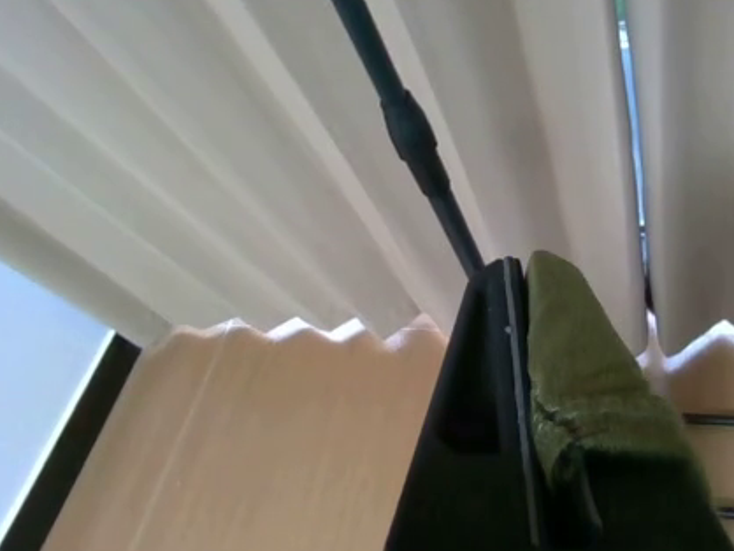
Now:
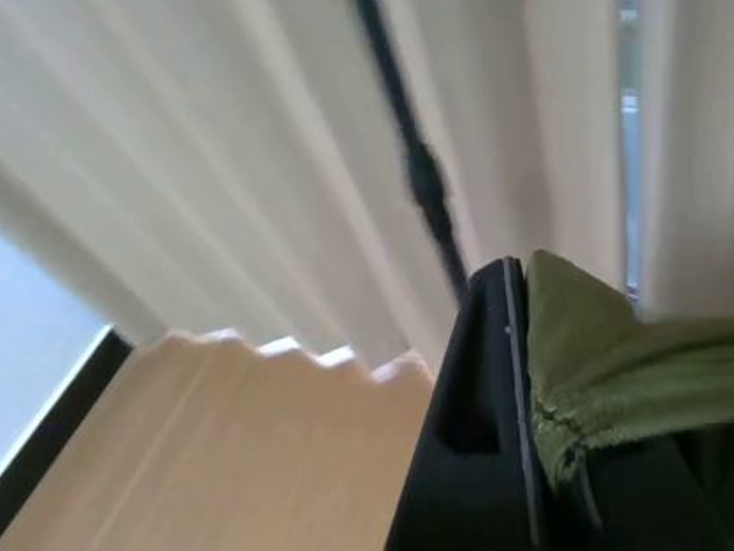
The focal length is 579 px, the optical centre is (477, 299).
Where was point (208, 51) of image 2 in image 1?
[162, 25]
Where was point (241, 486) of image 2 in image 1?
[269, 472]
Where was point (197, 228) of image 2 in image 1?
[184, 219]
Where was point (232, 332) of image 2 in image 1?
[238, 321]
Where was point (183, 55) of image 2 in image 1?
[136, 32]
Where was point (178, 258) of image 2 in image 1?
[170, 252]
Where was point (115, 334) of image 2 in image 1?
[120, 338]
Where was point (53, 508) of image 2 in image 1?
[88, 514]
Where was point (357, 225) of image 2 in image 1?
[347, 194]
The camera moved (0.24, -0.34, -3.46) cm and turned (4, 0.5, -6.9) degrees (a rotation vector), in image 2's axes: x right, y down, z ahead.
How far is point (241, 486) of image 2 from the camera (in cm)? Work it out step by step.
Match in image 1: (269, 472)
Lens distortion: small
With the camera's turn undone = (269, 472) rotated by (-4, -0.5, 6.9) degrees = (236, 490)
Disparity in x = 236 − 241 = -5 px, too small to triangulate
Depth by eye ≈ 127.8 cm
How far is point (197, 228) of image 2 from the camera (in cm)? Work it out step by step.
Match in image 1: (184, 219)
Lens distortion: small
With the camera's turn undone = (184, 219) rotated by (-4, -0.5, 6.9) degrees = (190, 225)
Disparity in x = 190 − 197 = -7 px, too small to triangulate
Depth by eye ≈ 110.2 cm
